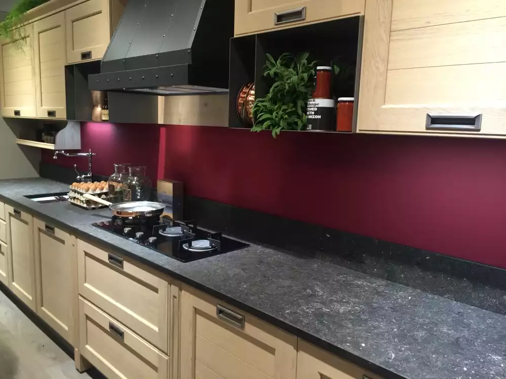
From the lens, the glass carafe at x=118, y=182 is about 3.46 meters away.
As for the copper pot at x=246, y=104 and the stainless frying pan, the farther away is the stainless frying pan.
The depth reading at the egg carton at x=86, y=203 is 3.42 meters.
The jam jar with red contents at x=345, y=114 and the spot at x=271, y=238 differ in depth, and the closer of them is the jam jar with red contents at x=345, y=114.
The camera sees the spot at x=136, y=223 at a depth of 3.03 meters.
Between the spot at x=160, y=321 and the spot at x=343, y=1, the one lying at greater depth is the spot at x=160, y=321.
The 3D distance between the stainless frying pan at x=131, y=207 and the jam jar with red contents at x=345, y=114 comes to 1.41 meters.
